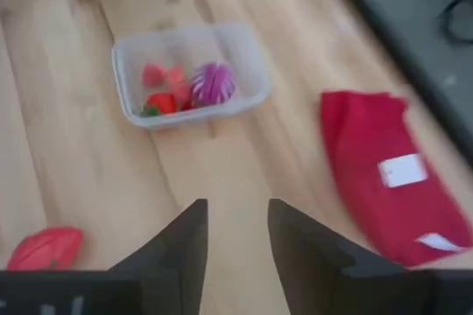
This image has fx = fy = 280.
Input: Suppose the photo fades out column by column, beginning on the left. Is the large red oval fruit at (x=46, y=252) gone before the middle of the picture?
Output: yes
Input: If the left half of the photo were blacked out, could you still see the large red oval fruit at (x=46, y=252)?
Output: no
